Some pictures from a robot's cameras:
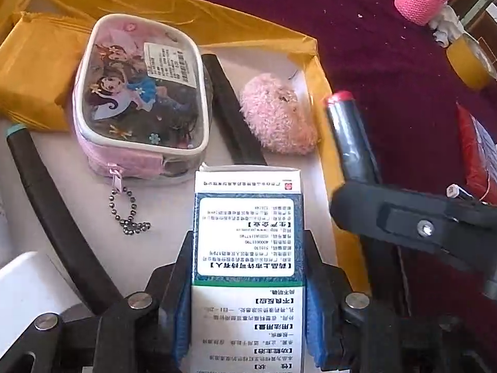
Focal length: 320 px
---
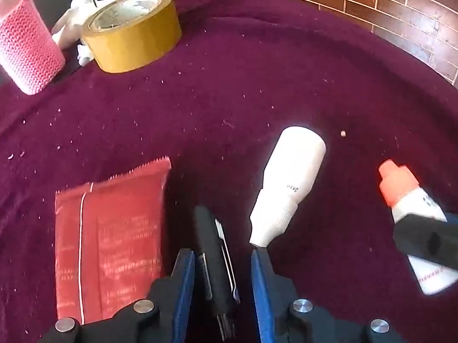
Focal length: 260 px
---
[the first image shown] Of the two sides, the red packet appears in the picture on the right.
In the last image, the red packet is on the left.
